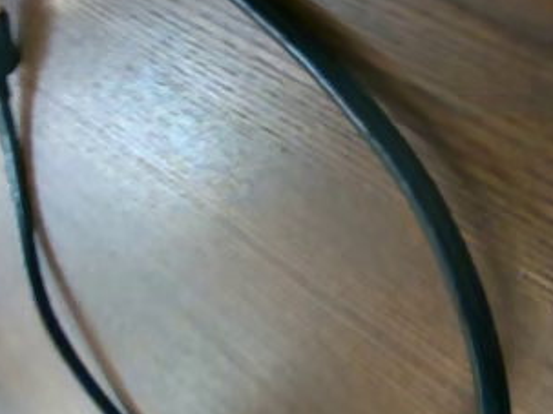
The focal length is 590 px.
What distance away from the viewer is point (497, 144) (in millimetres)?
95

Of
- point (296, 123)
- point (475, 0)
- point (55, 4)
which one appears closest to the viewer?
point (475, 0)

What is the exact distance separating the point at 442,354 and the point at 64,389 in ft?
0.63

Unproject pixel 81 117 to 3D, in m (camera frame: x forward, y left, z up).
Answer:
(0.177, 0.055, 0.025)

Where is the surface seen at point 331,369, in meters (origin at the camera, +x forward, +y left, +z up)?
(0.140, -0.013, -0.039)

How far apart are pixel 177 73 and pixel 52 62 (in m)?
0.05

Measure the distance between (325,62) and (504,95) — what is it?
0.03 m

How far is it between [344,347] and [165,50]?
8.1 centimetres

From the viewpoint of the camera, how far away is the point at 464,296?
101 mm

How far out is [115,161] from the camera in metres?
0.17

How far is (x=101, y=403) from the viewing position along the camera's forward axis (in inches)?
8.86

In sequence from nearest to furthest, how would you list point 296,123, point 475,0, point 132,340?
point 475,0
point 296,123
point 132,340

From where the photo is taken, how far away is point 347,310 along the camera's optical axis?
0.427 feet

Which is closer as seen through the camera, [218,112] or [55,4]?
[218,112]

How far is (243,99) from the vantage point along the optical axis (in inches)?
5.17

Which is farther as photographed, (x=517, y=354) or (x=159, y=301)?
(x=159, y=301)

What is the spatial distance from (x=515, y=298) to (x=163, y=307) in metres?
0.11

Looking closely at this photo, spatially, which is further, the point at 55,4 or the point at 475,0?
the point at 55,4

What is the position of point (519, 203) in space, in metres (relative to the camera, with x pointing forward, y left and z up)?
(0.096, -0.041, 0.001)

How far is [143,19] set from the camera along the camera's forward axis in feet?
0.48

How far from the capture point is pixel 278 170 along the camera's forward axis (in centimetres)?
13.1

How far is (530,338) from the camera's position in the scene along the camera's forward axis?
0.10 metres

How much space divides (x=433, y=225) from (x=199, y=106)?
0.215 feet
